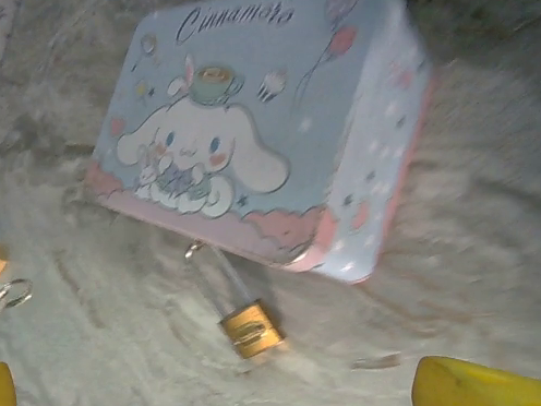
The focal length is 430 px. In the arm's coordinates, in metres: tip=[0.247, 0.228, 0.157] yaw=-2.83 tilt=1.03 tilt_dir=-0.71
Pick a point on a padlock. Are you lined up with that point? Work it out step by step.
Padlock: at (248, 325)
Going straight down, the gripper lands at: (419, 382)
Error right in the image ≈ -0.079 m
Error up in the image ≈ 0.032 m
Image right, in the arm's axes = (cos(yaw), sin(yaw)) = (cos(-2.83), sin(-2.83)) = (-0.952, -0.307)
Image up, in the arm's axes = (-sin(yaw), cos(yaw)) = (0.307, -0.952)
Move = error right * image right + error up * image up = -0.079 * (-0.952, -0.307) + 0.032 * (0.307, -0.952) = (0.085, -0.006) m
New position = tip + move = (0.247, 0.228) + (0.085, -0.006) = (0.332, 0.222) m
Length of the move = sqrt(0.085^2 + (-0.006)^2) = 0.085 m
Lined up (within 0.02 m)? 0.085 >= 0.02, so no
